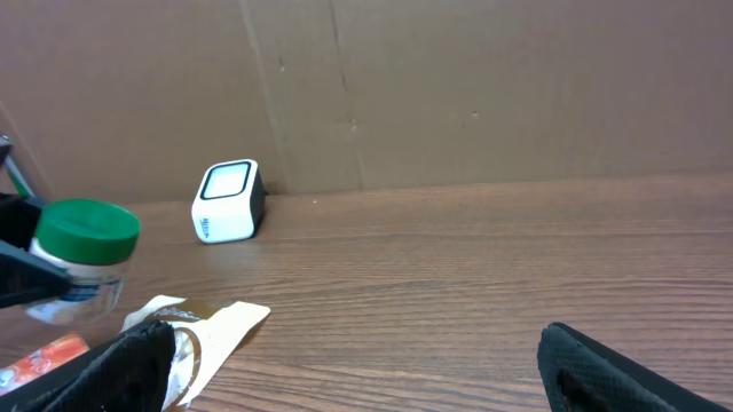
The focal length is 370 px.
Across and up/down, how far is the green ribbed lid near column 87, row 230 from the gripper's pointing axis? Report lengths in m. 0.211 m to the left, 0.063 m down
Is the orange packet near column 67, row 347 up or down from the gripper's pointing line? down
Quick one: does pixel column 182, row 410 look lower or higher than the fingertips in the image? lower
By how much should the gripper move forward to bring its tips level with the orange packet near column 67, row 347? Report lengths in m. 0.193 m
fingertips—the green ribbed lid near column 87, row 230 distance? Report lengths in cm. 28.0 cm
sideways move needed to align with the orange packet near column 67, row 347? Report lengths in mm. 288 mm to the left
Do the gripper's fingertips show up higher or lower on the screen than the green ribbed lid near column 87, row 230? lower
